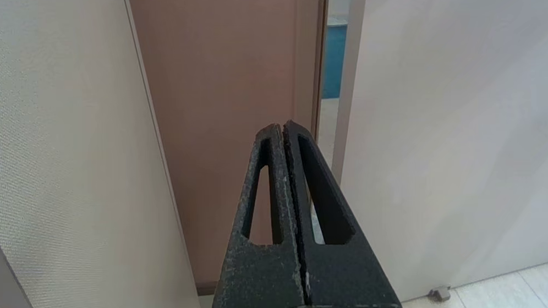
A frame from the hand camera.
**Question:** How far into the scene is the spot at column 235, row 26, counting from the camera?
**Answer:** Approx. 0.624 m.

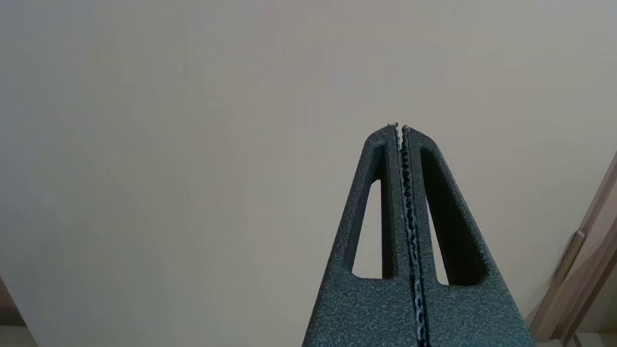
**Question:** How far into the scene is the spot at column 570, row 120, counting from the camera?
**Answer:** Approx. 0.563 m.

